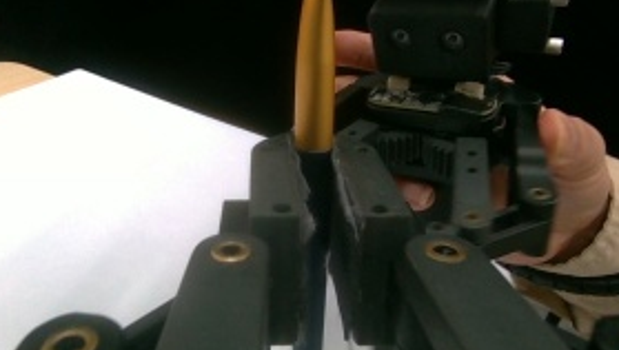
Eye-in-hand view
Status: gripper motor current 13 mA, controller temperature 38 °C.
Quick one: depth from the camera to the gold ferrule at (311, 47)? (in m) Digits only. 0.098
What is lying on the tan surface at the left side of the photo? A white sheet, apparently paper
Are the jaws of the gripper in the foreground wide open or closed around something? Closed around something
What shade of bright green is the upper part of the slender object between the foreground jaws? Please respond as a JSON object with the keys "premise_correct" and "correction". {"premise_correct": false, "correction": "The upper part of the slender object is golden, not bright green."}
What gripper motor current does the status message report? 13 mA
